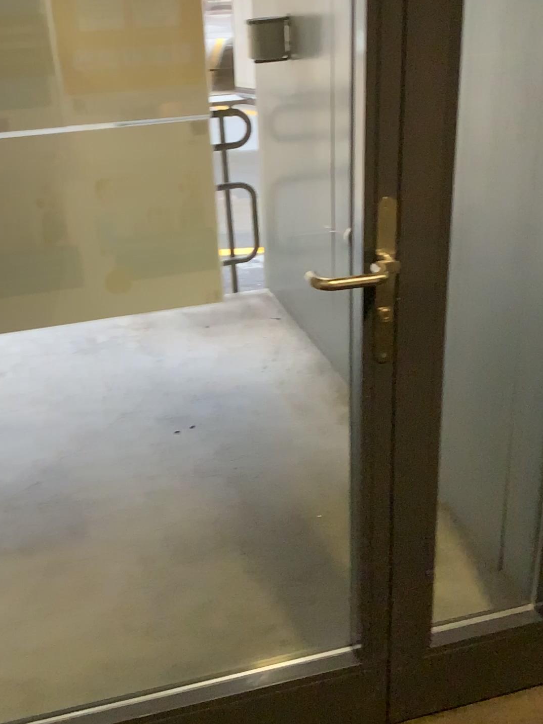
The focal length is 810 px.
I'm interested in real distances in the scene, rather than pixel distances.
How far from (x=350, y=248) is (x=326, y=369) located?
4.73ft

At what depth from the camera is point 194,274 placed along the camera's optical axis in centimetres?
129

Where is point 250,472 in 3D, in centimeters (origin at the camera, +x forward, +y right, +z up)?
(263, -7, -35)

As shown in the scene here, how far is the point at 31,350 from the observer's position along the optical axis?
11.2 feet

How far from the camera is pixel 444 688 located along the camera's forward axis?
70.4 inches

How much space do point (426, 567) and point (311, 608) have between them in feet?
1.81

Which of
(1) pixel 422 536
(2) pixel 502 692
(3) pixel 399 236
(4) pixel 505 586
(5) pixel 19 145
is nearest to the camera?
(5) pixel 19 145

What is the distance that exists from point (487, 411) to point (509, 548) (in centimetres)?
34

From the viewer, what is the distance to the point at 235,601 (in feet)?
6.97

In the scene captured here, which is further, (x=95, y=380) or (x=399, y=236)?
(x=95, y=380)

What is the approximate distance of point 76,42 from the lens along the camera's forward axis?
1.09 metres

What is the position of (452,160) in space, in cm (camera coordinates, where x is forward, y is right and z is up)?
(191, 43, 48)

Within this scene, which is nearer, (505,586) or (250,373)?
(505,586)

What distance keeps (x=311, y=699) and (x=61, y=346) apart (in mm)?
2150

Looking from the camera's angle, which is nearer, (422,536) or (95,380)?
(422,536)

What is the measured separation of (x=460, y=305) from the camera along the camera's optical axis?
203 centimetres

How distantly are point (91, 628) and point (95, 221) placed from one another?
1.23 metres

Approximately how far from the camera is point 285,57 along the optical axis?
9.54ft

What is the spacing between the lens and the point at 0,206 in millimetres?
1166

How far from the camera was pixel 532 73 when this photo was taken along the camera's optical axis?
160 cm

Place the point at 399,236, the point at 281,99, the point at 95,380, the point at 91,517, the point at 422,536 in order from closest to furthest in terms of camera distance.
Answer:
1. the point at 399,236
2. the point at 422,536
3. the point at 91,517
4. the point at 281,99
5. the point at 95,380

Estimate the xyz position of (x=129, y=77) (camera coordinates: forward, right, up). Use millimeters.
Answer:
(1134, -204, 410)

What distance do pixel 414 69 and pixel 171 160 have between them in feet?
1.27
